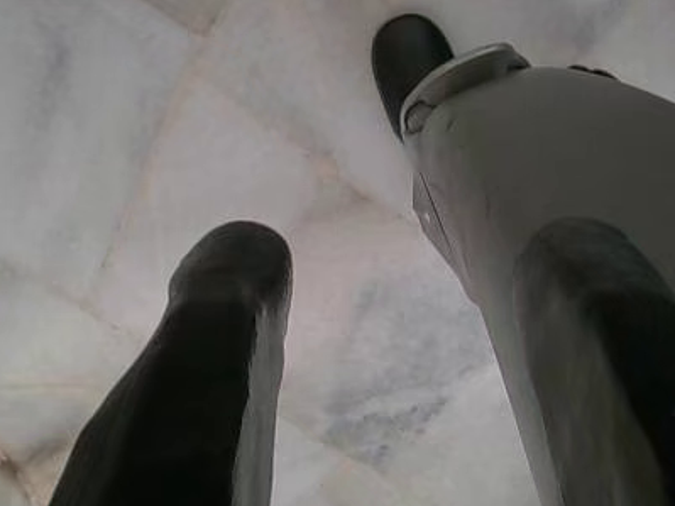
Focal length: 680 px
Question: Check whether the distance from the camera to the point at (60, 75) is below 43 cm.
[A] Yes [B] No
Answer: B

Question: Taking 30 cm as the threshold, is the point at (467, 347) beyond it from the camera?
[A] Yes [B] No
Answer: A

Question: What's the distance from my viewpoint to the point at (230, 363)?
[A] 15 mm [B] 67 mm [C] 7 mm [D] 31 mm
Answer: B

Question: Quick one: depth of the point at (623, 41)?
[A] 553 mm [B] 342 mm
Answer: A

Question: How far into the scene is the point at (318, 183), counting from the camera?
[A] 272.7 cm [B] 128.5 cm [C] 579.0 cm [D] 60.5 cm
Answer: D

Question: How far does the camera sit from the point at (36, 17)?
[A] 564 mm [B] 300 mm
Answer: A

